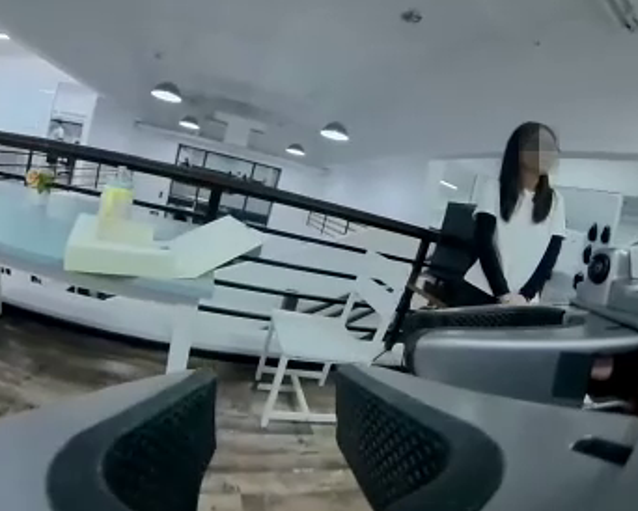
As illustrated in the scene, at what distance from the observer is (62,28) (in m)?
2.006

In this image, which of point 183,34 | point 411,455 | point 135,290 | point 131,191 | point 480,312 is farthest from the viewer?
point 183,34

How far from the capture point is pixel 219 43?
3.730 m

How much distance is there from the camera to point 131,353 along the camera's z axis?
130.6cm

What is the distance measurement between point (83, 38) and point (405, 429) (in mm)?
5102

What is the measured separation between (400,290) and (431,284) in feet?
2.102

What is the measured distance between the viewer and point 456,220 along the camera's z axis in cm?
159.3

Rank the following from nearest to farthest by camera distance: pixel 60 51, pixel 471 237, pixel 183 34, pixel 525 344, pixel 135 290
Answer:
pixel 525 344 → pixel 135 290 → pixel 471 237 → pixel 60 51 → pixel 183 34

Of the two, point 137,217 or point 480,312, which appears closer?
point 480,312

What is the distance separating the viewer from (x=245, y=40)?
3604 millimetres

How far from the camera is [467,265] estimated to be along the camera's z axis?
142.2 cm

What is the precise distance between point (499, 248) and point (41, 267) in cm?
156.7

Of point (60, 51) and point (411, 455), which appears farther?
point (60, 51)

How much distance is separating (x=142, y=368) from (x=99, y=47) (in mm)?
4837

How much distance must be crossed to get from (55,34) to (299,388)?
473.8 cm

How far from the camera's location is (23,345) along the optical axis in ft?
3.081

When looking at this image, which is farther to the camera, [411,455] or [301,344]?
[301,344]

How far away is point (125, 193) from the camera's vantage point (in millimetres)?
824

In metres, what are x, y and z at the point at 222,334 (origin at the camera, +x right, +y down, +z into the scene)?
(-0.581, 0.499, 1.650)

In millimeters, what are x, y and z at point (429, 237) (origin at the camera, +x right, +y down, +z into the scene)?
(752, -112, 1876)

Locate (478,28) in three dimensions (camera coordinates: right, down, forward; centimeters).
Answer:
(197.9, -258.3, 255.2)

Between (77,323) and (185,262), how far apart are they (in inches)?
46.56

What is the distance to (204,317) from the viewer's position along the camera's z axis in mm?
1717
